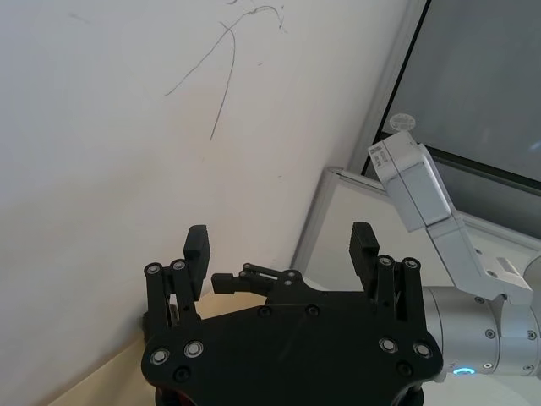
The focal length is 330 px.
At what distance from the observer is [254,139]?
427 millimetres

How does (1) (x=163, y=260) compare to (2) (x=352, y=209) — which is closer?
(1) (x=163, y=260)

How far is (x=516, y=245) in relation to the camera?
63.5 cm

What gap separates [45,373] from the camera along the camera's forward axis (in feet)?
0.939

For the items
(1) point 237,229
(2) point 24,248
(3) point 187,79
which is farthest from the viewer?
(1) point 237,229

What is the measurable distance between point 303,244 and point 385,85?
0.458m

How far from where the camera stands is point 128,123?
0.249 m

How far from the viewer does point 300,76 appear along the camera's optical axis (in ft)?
1.532

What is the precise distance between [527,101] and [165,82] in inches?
34.01

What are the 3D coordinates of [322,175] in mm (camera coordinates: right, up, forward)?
(118, 65, 748)

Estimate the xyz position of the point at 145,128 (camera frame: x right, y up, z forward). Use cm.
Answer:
(-10.0, 6.1, 26.6)

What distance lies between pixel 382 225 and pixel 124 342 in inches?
21.92

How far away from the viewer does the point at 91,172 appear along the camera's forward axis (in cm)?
24.0

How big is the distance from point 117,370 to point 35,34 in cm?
32.2

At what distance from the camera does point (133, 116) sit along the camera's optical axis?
0.251 metres

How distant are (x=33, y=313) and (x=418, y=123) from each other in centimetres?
87.3

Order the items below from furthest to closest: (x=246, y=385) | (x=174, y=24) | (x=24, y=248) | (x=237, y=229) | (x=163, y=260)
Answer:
(x=237, y=229) → (x=163, y=260) → (x=174, y=24) → (x=24, y=248) → (x=246, y=385)

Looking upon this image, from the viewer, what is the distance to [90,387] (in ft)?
1.052

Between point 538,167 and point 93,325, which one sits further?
point 538,167

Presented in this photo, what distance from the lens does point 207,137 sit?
34.1cm

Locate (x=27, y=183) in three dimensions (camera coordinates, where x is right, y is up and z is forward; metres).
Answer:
(-0.150, 0.013, 0.203)

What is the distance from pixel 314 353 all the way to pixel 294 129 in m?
0.452

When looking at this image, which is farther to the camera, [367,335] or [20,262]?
[20,262]
